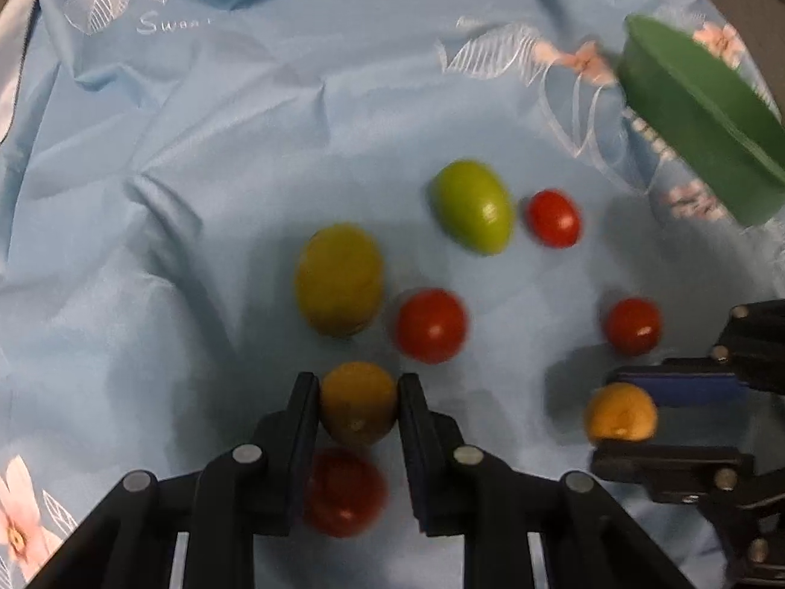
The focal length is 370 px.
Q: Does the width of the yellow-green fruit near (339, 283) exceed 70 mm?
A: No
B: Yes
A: A
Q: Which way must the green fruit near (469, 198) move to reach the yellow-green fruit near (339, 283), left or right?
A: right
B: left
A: B
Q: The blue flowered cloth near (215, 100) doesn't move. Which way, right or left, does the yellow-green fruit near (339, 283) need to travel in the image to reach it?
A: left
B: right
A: A
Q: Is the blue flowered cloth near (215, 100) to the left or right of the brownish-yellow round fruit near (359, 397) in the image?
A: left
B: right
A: A
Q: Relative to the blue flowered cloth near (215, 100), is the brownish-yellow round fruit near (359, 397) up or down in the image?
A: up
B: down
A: B
